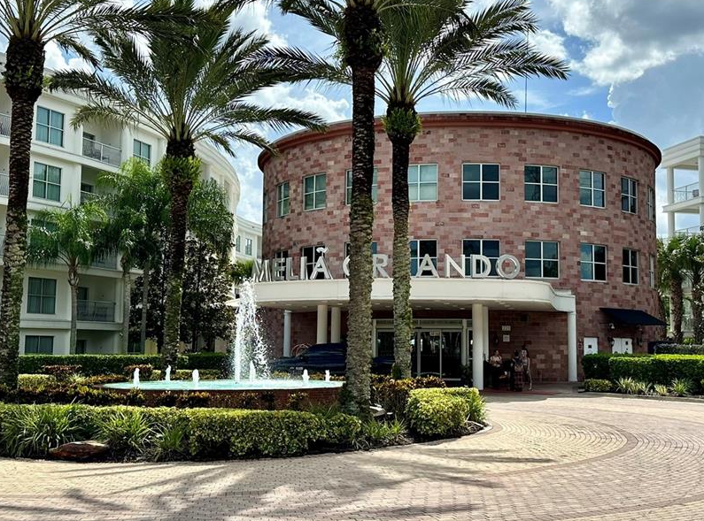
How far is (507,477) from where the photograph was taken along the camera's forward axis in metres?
11.6

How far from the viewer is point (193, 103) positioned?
77.2 feet

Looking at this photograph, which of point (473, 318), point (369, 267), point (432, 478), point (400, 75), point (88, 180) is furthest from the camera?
point (88, 180)

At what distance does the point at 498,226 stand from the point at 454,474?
23444 millimetres

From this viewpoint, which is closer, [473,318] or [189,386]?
[189,386]

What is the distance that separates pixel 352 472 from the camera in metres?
11.9

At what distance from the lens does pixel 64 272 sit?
40212 mm

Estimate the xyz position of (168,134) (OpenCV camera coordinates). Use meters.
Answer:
(-5.43, -3.73, 24.38)

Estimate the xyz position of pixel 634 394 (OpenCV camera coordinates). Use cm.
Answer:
(956, 455, 2766)

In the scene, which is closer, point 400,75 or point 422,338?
point 400,75

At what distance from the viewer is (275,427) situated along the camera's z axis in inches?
530

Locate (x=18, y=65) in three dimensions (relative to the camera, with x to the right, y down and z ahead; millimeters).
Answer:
(-6931, -4067, 17125)

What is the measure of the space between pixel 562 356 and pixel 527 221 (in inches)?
230

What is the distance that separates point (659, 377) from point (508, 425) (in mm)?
12207

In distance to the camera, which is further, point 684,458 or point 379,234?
point 379,234

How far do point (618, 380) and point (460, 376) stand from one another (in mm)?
6118

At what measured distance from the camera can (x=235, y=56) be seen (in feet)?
76.2

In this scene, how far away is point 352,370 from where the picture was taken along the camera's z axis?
15943 mm

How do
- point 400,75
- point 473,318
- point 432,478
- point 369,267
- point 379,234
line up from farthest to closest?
1. point 379,234
2. point 473,318
3. point 400,75
4. point 369,267
5. point 432,478

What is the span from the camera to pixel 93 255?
124 ft

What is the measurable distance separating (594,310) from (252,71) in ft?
63.5

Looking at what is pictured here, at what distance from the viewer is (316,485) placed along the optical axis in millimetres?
10936

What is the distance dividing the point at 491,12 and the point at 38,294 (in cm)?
2646
